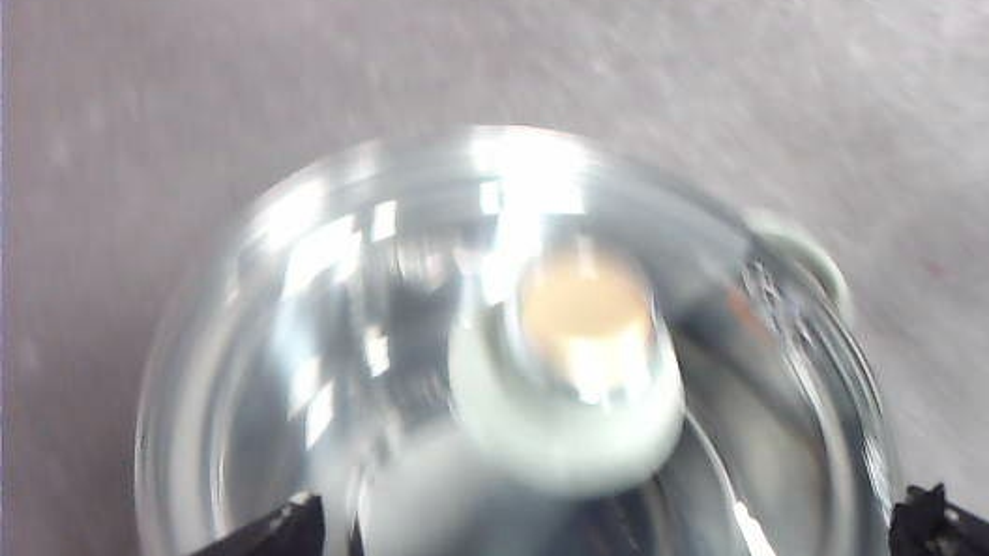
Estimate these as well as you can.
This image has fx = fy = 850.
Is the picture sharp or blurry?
It is blurry, with visible motion blur.
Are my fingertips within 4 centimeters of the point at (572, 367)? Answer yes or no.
no
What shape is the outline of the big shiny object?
Its outline is round.
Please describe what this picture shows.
A blurry, shiny, see-through or reflective round object with a pale knob-like piece topped in tan near its middle sits on a greyish surface, with dark gripper tips at the lower edges.
